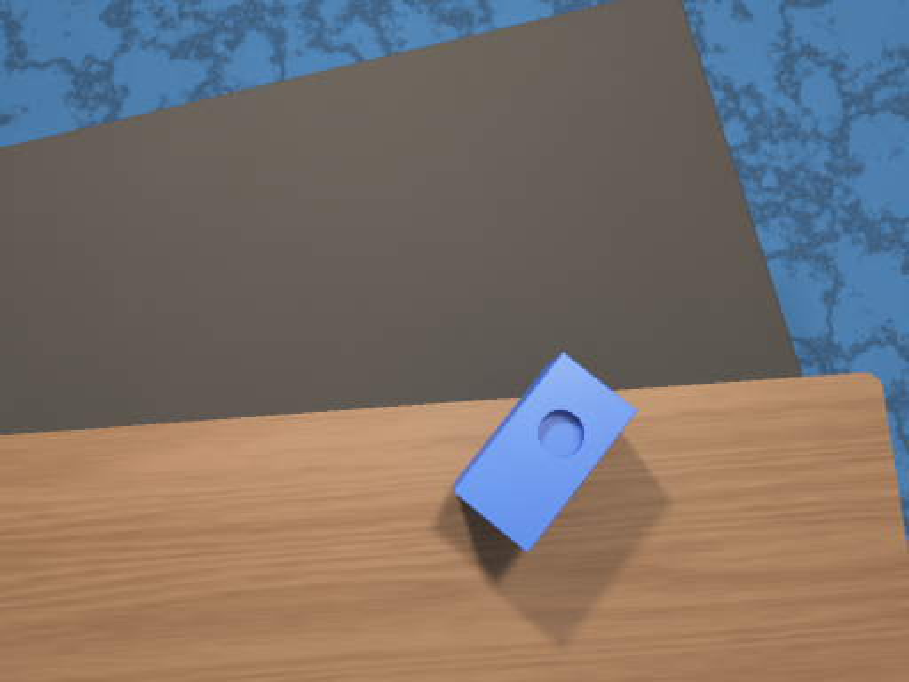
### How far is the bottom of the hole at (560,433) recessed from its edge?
around 9 mm

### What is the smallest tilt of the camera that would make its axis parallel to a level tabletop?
around 82°

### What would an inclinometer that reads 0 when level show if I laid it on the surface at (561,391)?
around 0°

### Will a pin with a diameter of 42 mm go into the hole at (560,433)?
no

